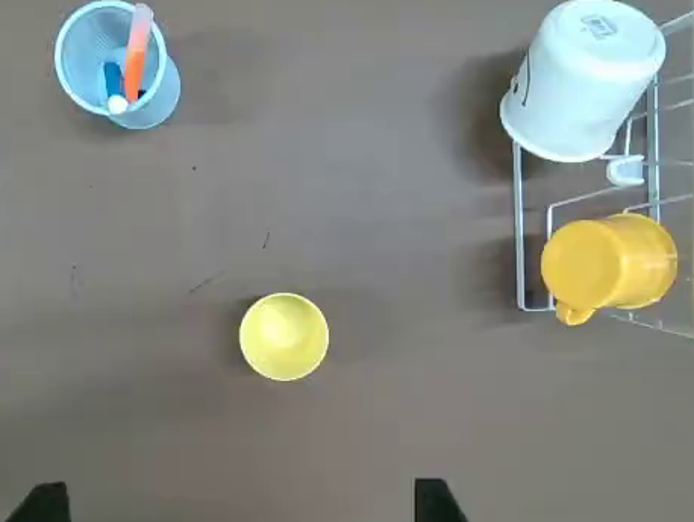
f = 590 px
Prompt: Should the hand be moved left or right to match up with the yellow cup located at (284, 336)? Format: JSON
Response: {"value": "right"}

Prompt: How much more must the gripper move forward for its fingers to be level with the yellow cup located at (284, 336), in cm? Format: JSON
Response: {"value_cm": 39.9}

